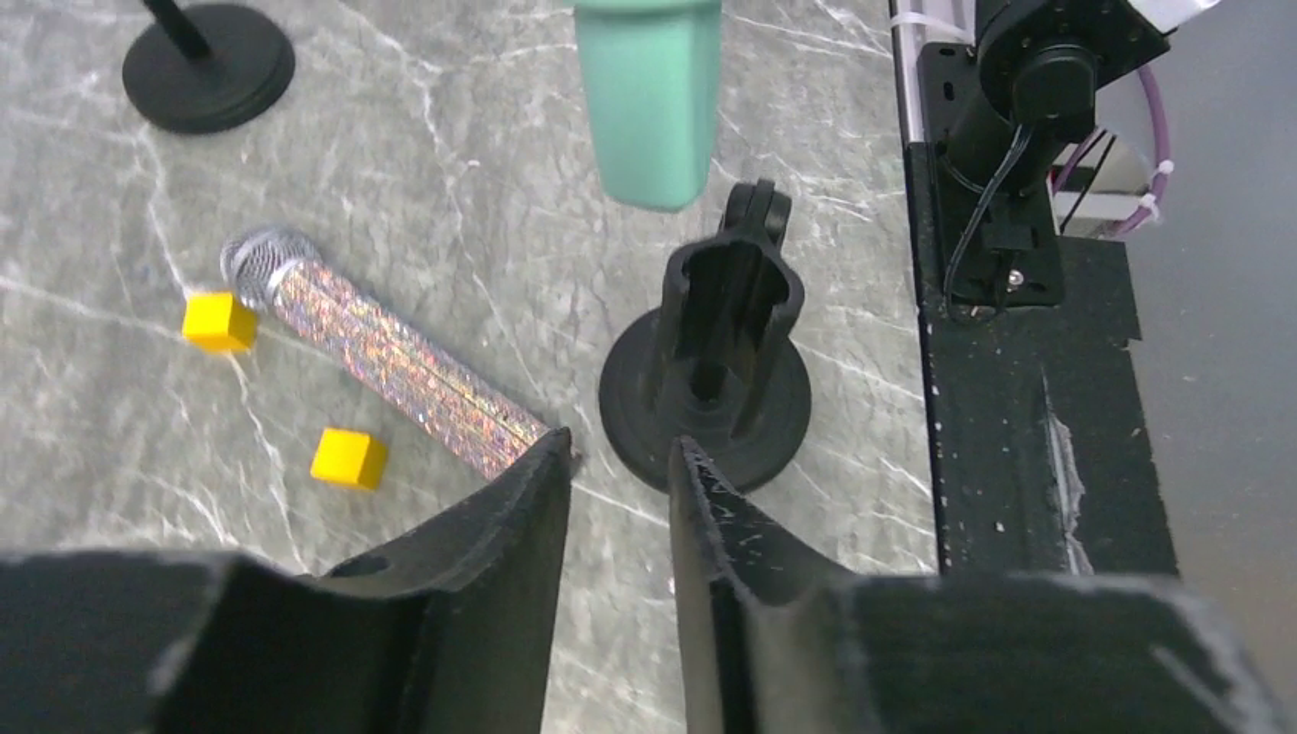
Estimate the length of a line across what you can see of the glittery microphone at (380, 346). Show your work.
Real span ≈ 3.8 cm
Opposite edges: (356, 378), (400, 320)
Apparent span = √((400 - 356)² + (378 - 320)²) = 73 px
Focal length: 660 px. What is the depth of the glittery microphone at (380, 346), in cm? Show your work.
Depth = focal length · real span / apparent span = 660 · 3.8 / 73 = 34.4 cm
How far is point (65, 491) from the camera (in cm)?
35.1
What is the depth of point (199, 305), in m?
0.363
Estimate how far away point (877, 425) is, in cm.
36.2
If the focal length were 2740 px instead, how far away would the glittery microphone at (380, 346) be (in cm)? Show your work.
Depth = focal length · real span / apparent span = 2740 · 3.8 / 73 = 142.6 cm
